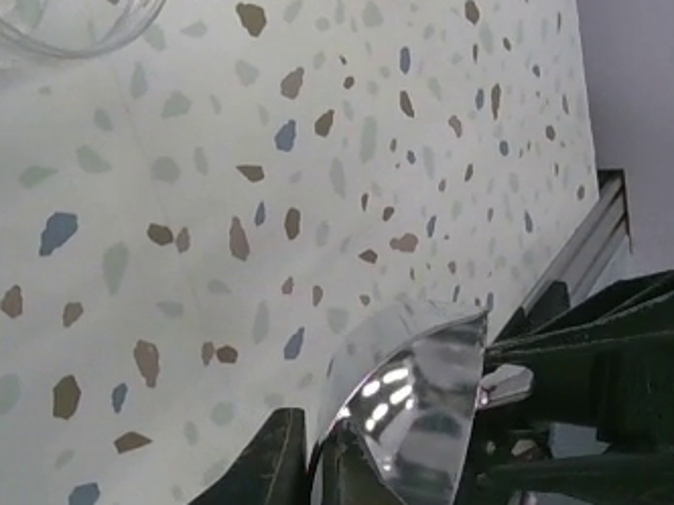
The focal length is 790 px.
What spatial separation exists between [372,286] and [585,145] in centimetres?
37.2

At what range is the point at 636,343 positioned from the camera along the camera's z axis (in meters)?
0.231

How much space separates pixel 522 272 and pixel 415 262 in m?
0.168

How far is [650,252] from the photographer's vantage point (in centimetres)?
83.1

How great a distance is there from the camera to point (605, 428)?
257mm

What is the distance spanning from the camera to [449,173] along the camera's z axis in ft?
1.718

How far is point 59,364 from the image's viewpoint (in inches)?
11.38

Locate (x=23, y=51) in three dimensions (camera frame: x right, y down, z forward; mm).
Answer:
(-106, -68, 274)

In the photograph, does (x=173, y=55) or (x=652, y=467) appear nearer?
(x=652, y=467)

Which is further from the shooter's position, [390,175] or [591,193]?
[591,193]

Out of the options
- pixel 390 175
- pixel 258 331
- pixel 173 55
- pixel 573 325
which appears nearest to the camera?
pixel 573 325

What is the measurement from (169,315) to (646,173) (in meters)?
0.609

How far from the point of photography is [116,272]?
309 millimetres

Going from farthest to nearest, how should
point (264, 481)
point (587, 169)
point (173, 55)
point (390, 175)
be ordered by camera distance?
point (587, 169), point (390, 175), point (173, 55), point (264, 481)

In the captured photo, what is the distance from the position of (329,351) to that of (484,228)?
7.61 inches

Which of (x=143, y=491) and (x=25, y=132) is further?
(x=143, y=491)

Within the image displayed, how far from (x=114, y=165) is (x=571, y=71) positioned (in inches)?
19.78

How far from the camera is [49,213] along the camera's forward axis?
0.932ft

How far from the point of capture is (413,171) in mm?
484

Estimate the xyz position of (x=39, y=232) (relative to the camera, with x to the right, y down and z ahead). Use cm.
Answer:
(-10.4, -0.7, 28.1)

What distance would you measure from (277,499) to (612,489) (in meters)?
0.168

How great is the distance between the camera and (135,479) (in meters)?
0.318

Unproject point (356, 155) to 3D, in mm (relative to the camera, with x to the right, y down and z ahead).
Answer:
(11, -53, 437)
